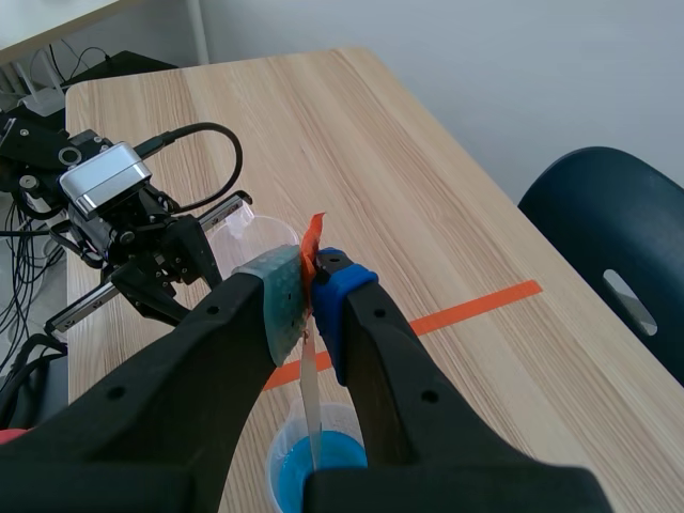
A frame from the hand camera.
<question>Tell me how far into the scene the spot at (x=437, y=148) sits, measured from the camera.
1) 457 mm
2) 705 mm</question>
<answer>2)</answer>
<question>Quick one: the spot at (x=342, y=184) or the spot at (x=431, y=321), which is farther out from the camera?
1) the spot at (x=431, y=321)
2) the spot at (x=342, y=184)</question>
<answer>2)</answer>
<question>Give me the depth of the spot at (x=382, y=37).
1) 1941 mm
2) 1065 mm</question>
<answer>2)</answer>
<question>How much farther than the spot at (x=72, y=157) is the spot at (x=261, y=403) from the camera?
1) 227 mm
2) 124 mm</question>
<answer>2)</answer>
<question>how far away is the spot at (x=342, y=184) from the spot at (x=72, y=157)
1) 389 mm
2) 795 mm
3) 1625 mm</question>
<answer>1)</answer>
